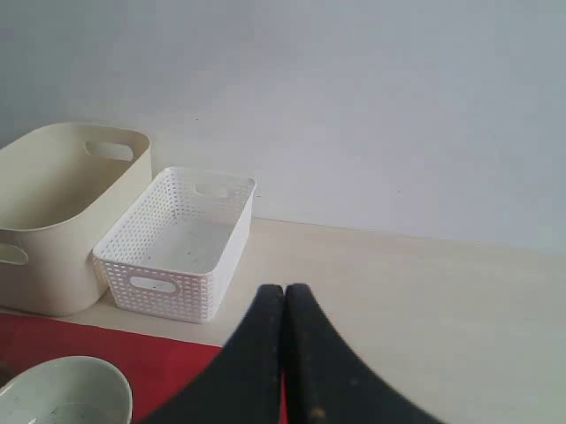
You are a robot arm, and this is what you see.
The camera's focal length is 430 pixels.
Query: At what distance from the camera does the spot at pixel (80, 88) appear (m)? Tell me briefly.
Result: I'd say 0.628 m.
Query: At what distance from the camera does the spot at pixel (242, 306) appear (m)? Tell me briefly.
Result: I'd say 0.550 m.
Query: At what distance from the camera does the spot at pixel (368, 401) appear (m)? Tell me briefly.
Result: I'd say 0.066 m.
Query: At what distance from the camera does the spot at pixel (499, 79) appear (m)? Tell me briefly.
Result: I'd say 0.523 m.
Query: At what distance from the camera does the spot at pixel (138, 218) appear (m)? Tell me briefly.
Result: I'd say 0.574 m.
Query: At what distance from the camera does the spot at pixel (118, 318) appear (m)? Tell me briefly.
Result: I'd say 0.527 m.
Query: Distance, the spot at pixel (138, 218) to the spot at pixel (499, 79) (m)? Tell me briefly.
Result: I get 0.480 m.
